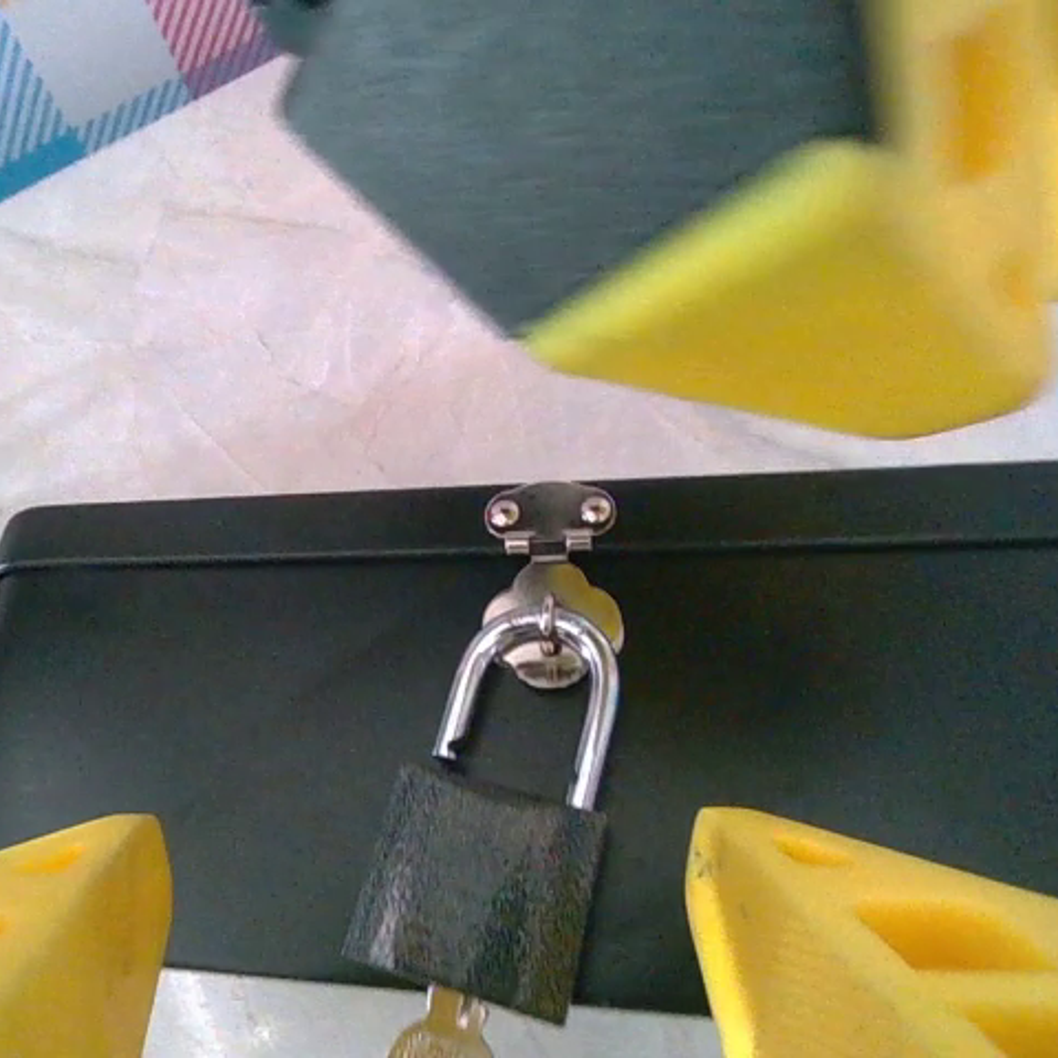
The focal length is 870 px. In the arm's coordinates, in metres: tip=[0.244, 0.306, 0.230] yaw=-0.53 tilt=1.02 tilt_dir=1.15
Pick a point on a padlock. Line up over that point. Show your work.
Padlock: pixel (481, 882)
Spot straight below the gripper: (466, 907)
Error right in the image ~ 0.003 m
Error up in the image ~ 0.003 m
Image right, in the arm's axes = (cos(yaw), sin(yaw)) = (cos(-0.53), sin(-0.53)) = (0.863, -0.506)
Image up, in the arm's axes = (-sin(yaw), cos(yaw)) = (0.506, 0.863)
Move = error right * image right + error up * image up = 0.003 * (0.863, -0.506) + 0.003 * (0.506, 0.863) = (0.004, 0.001) m
New position = tip + move = (0.244, 0.306) + (0.004, 0.001) = (0.248, 0.307) m
Distance to move = sqrt(0.004**2 + 0.001**2) = 0.004 m
Lined up before the move (within 0.02 m)? 0.004 < 0.02, so yes
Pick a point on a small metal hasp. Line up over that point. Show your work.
Small metal hasp: pixel (549, 519)
Spot straight below the gripper: (466, 907)
Error right in the image ~ 0.017 m
Error up in the image ~ 0.061 m
Image right, in the arm's axes = (cos(yaw), sin(yaw)) = (cos(-0.53), sin(-0.53)) = (0.863, -0.506)
Image up, in the arm's axes = (-sin(yaw), cos(yaw)) = (0.506, 0.863)
Move = error right * image right + error up * image up = 0.017 * (0.863, -0.506) + 0.061 * (0.506, 0.863) = (0.046, 0.044) m
New position = tip + move = (0.244, 0.306) + (0.046, 0.044) = (0.290, 0.350) m
Distance to move = sqrt(0.046**2 + 0.044**2) = 0.064 m
Lined up before the move (within 0.02 m)? 0.064 >= 0.02, so no
